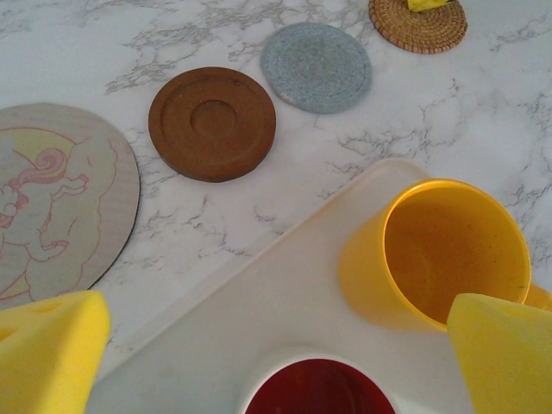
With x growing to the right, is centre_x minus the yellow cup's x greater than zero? no
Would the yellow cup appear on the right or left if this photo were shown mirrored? left
